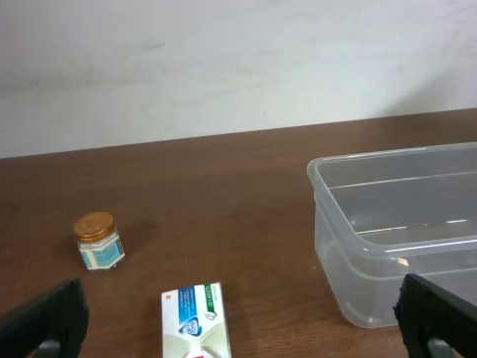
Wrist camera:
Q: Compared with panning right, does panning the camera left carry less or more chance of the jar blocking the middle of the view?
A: more
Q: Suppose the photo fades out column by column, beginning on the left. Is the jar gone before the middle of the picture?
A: yes
